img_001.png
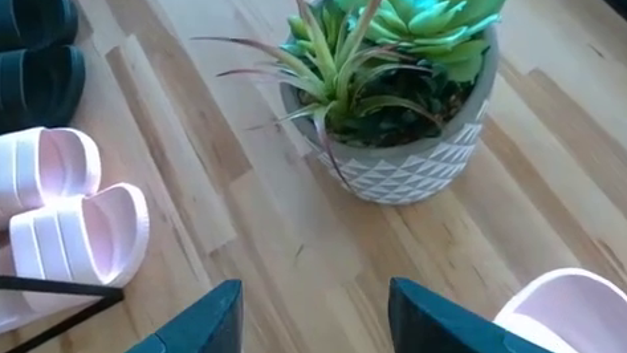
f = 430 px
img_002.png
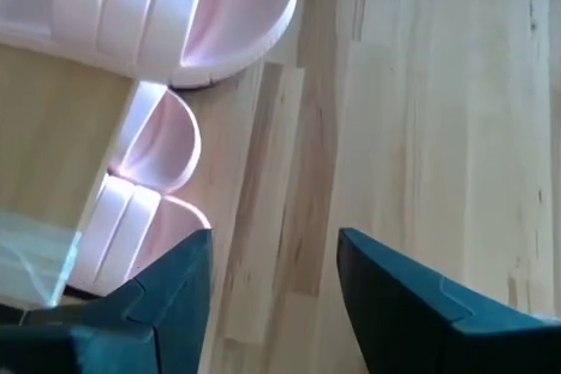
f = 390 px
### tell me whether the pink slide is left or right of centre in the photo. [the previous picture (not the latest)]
Right

